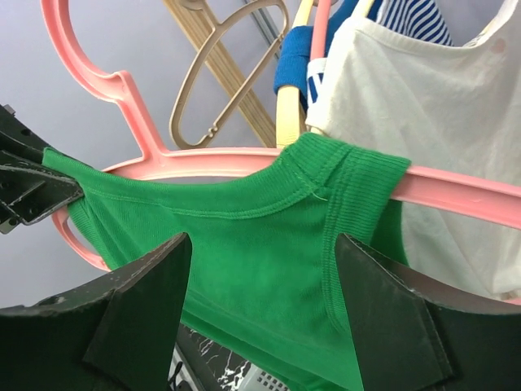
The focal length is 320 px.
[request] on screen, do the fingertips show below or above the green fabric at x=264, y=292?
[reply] above
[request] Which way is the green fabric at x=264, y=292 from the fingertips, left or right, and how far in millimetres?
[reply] 3mm to the right
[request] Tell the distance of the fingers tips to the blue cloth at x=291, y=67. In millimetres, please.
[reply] 157mm
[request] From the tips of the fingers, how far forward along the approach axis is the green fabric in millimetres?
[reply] 7mm
